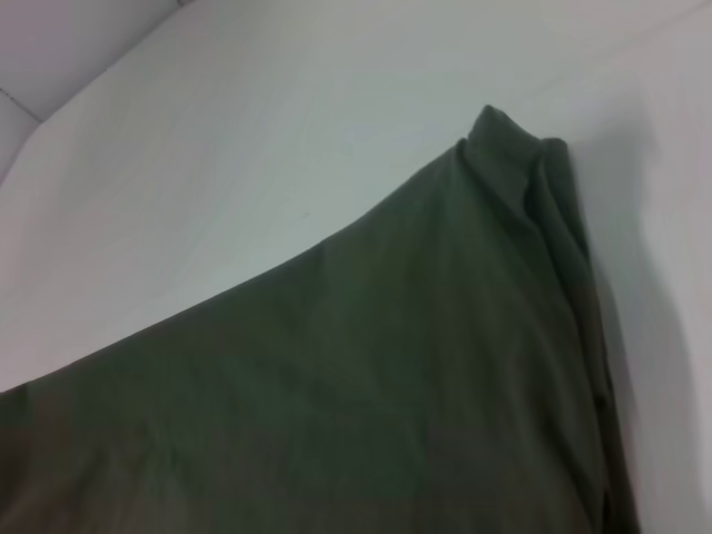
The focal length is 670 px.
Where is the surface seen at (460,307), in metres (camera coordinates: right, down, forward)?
(0.043, 0.016, 0.297)

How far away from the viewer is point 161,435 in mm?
393

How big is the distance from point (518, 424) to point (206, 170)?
0.424m

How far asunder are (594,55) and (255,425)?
0.846 ft

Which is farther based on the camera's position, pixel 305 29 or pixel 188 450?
pixel 305 29

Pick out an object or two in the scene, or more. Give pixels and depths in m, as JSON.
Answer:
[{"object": "shirt", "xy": [367, 378], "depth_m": 0.311}]

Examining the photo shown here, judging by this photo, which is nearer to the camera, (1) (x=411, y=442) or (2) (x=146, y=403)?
(1) (x=411, y=442)

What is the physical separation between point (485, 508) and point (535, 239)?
0.116 meters

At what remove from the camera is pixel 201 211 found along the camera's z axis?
0.551 m

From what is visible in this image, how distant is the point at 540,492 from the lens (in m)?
0.229

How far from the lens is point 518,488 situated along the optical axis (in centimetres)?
23.5

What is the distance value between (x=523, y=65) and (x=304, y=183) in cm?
16.7

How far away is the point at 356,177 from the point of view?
0.430 meters

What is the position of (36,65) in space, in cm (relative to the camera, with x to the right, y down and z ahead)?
(-52.4, -33.1, 109.4)

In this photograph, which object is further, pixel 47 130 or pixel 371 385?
pixel 47 130

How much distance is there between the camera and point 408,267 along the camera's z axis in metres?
0.335

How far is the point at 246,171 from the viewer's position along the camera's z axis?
0.541 meters

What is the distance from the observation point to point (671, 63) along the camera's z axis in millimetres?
312
